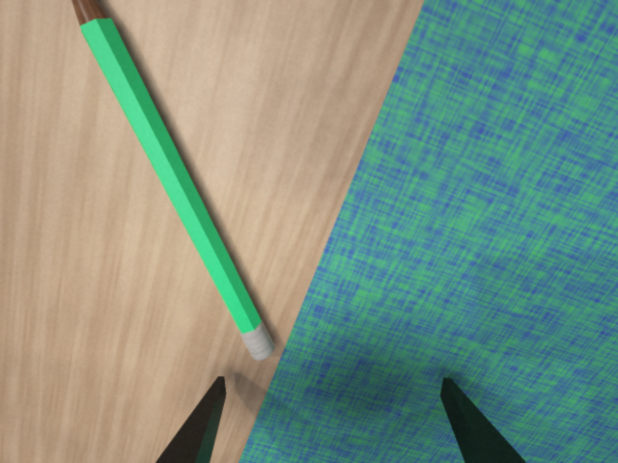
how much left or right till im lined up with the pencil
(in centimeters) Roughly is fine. 6 to the left
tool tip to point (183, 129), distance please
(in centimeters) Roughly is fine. 12
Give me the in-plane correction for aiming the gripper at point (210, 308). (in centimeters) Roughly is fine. 5 to the left; 3 up
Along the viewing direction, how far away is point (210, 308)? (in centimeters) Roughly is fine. 15
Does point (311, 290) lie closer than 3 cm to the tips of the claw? No
